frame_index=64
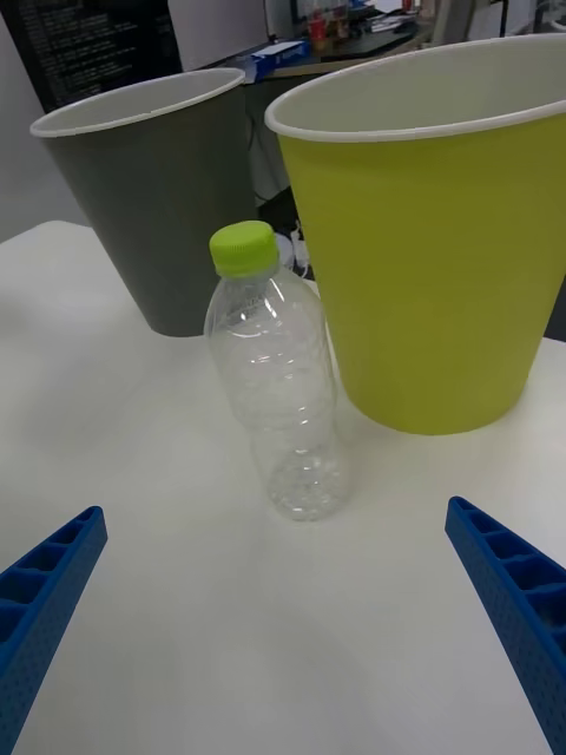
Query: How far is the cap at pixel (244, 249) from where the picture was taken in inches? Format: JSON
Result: {"result_in": 8.2}
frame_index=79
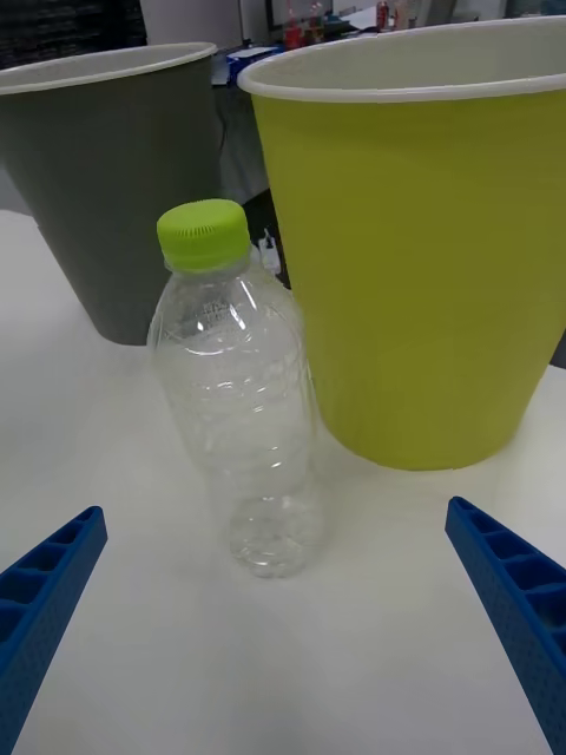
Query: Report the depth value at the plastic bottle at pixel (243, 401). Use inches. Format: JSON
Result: {"result_in": 6.9}
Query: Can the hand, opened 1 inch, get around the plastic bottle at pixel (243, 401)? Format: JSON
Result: {"result": false}
